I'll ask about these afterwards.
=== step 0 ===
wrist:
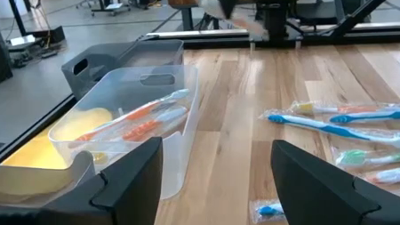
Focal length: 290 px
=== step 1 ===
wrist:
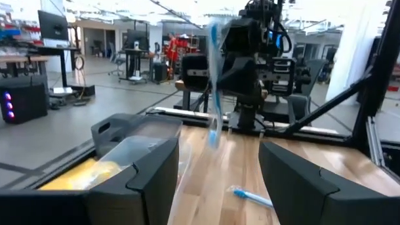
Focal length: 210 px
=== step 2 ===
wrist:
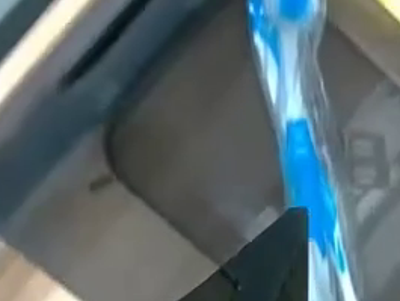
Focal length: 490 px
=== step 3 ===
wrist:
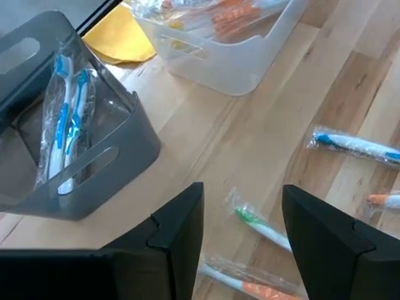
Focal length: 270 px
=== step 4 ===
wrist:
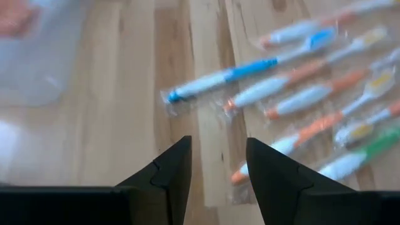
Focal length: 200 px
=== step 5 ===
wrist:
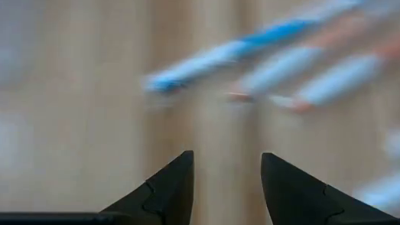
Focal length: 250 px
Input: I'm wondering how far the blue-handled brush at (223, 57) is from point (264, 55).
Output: About 3.0 centimeters.
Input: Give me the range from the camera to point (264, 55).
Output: About 18.1 centimeters.
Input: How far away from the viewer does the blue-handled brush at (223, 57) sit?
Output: About 17.9 centimeters.
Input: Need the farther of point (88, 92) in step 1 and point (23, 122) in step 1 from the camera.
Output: Point (88, 92) in step 1.
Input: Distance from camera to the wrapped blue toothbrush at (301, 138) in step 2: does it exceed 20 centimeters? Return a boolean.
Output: False
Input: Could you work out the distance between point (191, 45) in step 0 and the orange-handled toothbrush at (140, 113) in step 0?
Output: About 43.7 centimeters.
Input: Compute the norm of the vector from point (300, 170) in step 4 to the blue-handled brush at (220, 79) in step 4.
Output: About 14.7 centimeters.
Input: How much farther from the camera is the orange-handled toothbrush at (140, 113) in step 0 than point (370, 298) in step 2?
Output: 15.2 centimeters.
